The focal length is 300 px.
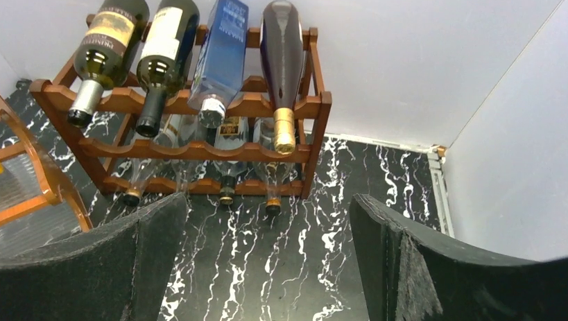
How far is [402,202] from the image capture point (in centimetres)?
66.7

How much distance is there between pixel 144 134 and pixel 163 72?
0.100m

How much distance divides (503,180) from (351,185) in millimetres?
288

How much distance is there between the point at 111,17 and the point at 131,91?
147mm

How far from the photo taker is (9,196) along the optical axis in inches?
16.89

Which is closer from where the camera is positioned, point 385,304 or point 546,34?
point 385,304

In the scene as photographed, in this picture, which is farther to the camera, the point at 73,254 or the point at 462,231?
the point at 462,231

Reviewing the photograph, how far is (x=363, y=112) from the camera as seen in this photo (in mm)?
749

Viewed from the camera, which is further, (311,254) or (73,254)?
(311,254)

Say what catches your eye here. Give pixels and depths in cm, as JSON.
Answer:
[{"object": "rack", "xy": [313, 146], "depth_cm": 52.8}]

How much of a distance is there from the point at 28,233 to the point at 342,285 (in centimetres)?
58.7

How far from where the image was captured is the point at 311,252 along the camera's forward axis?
0.578 meters

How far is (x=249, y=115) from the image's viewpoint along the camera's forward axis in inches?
18.57

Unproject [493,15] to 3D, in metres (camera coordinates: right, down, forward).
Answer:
(0.378, -0.262, 0.540)

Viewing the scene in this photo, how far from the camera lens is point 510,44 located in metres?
0.571

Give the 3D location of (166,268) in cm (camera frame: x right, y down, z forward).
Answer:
(-5.0, 4.6, 12.5)

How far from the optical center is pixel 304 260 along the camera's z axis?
566mm

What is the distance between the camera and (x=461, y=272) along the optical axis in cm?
6.0
